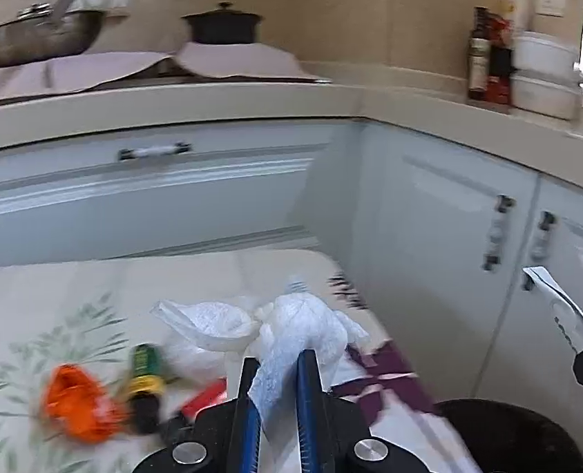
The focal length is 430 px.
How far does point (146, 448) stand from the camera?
0.22 m

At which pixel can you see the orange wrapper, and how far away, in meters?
(79, 402), 0.215 meters

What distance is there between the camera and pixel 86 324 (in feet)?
1.10

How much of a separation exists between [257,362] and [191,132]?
1.956 feet

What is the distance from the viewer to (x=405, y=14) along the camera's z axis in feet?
2.78

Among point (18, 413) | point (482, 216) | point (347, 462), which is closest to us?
point (347, 462)

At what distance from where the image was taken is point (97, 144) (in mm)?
589

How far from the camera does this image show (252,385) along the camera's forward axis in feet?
0.35

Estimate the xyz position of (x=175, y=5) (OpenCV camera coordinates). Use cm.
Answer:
(-32.0, -65.7, 103.9)

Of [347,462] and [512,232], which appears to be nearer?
[347,462]

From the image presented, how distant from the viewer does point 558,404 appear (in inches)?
19.85

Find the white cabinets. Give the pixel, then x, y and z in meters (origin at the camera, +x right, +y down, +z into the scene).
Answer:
[148,195], at (-0.233, -0.070, 0.665)

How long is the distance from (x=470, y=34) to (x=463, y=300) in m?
0.72

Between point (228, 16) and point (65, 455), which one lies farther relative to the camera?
point (228, 16)

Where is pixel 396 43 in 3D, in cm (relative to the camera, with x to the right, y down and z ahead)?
(23.6, -43.7, 86.5)

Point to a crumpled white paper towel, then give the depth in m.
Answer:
(307, 333), 0.131 m

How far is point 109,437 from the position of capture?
0.23 m

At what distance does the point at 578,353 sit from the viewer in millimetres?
166

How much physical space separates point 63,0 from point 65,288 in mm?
479

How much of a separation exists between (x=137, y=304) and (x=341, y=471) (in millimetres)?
334
